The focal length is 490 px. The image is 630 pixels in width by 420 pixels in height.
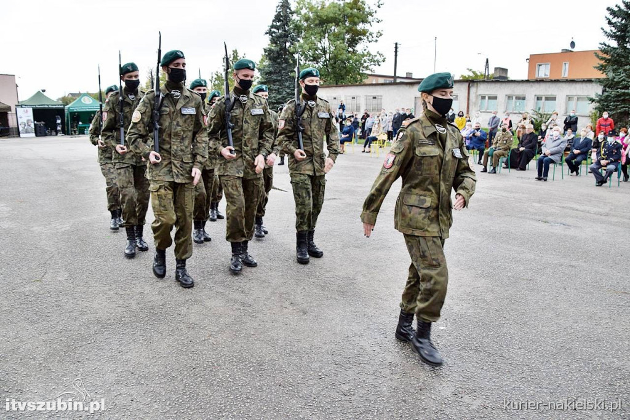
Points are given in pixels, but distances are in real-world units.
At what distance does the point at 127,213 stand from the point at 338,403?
4266 mm

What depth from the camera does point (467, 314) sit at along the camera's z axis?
456cm

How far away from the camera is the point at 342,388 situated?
3.29 meters

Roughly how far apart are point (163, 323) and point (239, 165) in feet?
6.97

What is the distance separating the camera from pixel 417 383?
3.38 meters

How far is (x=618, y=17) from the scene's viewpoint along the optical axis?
22.1 m

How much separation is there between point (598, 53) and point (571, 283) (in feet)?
76.9

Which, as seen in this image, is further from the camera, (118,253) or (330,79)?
(330,79)

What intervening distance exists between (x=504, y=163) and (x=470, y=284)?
45.4ft

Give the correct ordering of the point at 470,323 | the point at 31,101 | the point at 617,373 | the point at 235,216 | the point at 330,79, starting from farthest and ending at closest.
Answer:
1. the point at 330,79
2. the point at 31,101
3. the point at 235,216
4. the point at 470,323
5. the point at 617,373

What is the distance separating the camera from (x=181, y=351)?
378cm

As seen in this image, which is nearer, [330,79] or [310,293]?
[310,293]

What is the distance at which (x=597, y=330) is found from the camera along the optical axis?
4285 mm

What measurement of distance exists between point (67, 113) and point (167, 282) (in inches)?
1556

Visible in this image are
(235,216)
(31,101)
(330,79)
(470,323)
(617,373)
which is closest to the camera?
(617,373)

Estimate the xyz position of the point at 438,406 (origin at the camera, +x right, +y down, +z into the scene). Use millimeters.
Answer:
(786, 1244, 3119)

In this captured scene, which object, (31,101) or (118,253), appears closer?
(118,253)

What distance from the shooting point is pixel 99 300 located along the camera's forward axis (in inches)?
189

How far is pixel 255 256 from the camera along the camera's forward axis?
6.30 metres

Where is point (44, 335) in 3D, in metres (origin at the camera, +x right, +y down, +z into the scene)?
(-2.21, 1.03, 4.02)

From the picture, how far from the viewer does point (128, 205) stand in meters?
6.30

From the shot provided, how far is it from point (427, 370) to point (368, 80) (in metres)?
77.8

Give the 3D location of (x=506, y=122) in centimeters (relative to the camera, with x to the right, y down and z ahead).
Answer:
(712, -328, 1833)
